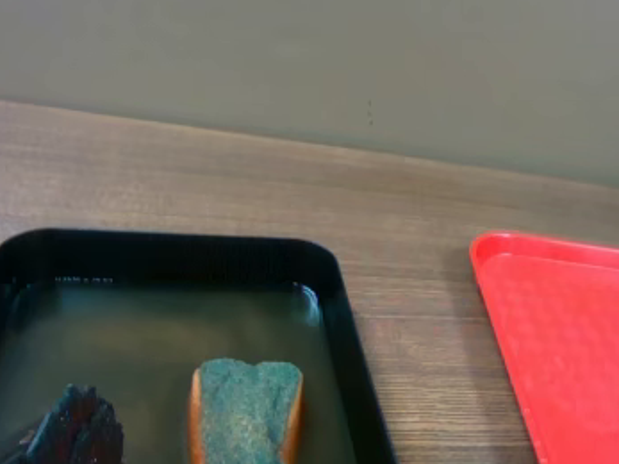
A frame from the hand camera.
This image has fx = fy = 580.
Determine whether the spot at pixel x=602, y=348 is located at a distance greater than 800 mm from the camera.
no
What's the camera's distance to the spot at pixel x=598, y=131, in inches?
around 24.9 in
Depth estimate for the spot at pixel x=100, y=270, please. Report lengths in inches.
around 14.3 in
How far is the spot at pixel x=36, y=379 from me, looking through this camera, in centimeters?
around 30.7 cm
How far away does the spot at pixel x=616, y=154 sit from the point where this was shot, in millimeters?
around 650 mm
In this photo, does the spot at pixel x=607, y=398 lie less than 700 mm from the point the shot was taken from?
yes
